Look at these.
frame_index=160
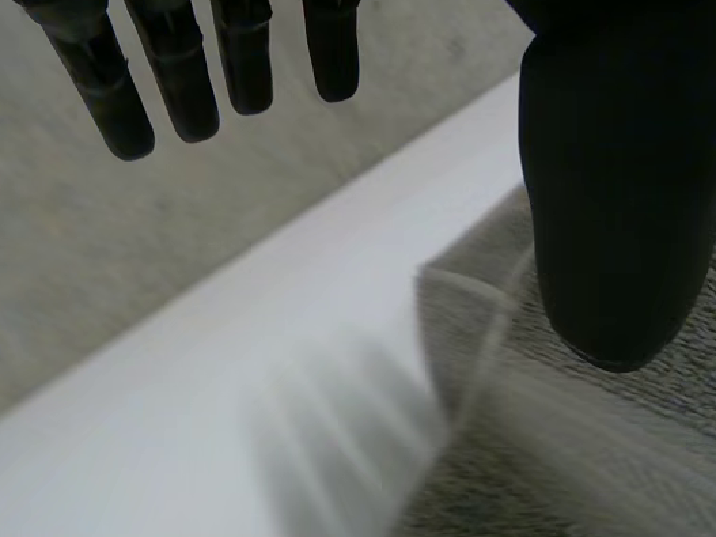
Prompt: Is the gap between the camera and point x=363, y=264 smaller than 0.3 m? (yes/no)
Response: no

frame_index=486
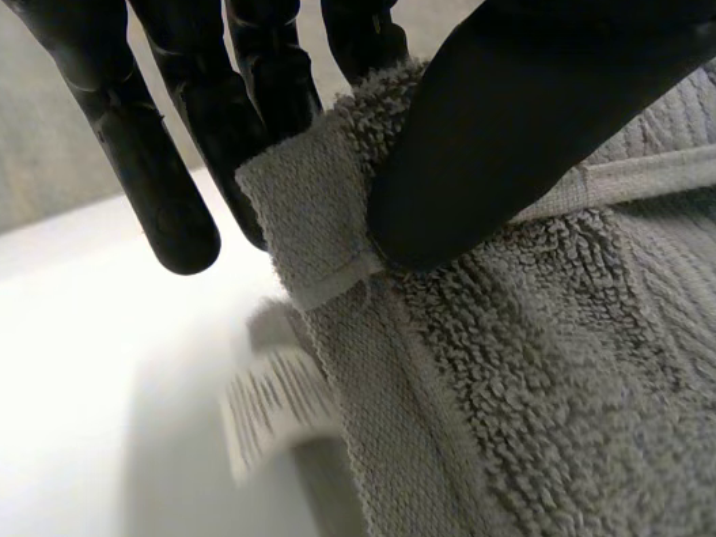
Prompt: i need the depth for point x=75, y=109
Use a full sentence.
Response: Point x=75, y=109 lies at roughly 0.495 m from the camera.

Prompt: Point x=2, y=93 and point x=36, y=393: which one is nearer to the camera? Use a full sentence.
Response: Weighing point x=2, y=93 against point x=36, y=393 for camera distance, the nearer is point x=36, y=393.

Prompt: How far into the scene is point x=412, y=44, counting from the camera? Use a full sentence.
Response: The distance between the lens and point x=412, y=44 is 0.567 m.

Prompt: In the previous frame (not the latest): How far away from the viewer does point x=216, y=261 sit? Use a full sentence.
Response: The depth of point x=216, y=261 is 0.633 m.

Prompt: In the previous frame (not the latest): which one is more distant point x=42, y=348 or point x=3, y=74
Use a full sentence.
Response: Between point x=42, y=348 and point x=3, y=74, the one lying at greater depth is point x=42, y=348.

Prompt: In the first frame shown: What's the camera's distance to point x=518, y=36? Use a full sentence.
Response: The estimated depth of point x=518, y=36 from the camera is 0.716 m.

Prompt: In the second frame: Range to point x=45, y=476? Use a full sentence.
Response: The camera sees point x=45, y=476 at a depth of 0.211 m.

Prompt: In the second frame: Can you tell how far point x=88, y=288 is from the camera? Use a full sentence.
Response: Relative to the camera, point x=88, y=288 sits at a depth of 0.350 m.

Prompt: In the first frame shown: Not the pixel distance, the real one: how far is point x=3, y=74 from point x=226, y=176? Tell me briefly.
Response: Straight-line distance, point x=3, y=74 to point x=226, y=176: 0.240 m.

